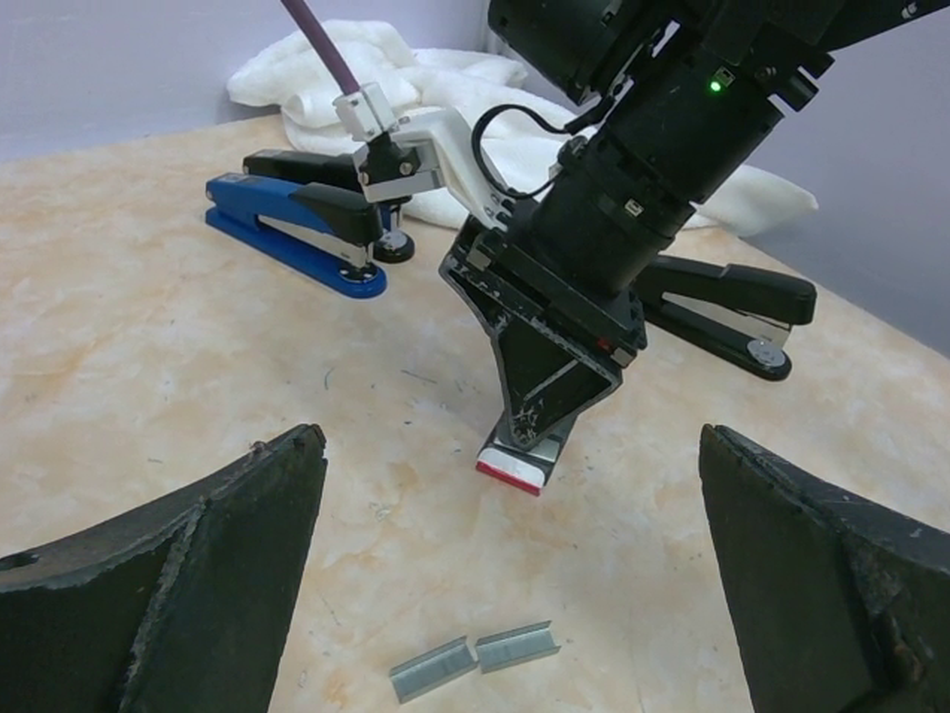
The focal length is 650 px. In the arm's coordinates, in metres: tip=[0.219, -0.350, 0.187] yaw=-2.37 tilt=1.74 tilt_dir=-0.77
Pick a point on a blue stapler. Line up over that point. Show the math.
Blue stapler: pixel (307, 222)
Going straight down, the gripper lands: below the image
Gap right in the image ~ -0.121 m
Gap up in the image ~ 0.297 m
Image right, in the arm's axes = (cos(yaw), sin(yaw)) = (cos(-2.37), sin(-2.37)) = (-0.717, -0.697)
Image up, in the arm's axes = (-sin(yaw), cos(yaw)) = (0.697, -0.717)
Move = gap right * image right + gap up * image up = -0.121 * (-0.717, -0.697) + 0.297 * (0.697, -0.717) = (0.294, -0.129) m
New position = tip + move = (0.219, -0.350) + (0.294, -0.129) = (0.513, -0.479) m
Distance to move = sqrt(0.294**2 + (-0.129)**2) = 0.321 m
Lined up already (within 0.02 m)? 0.321 >= 0.02, so no
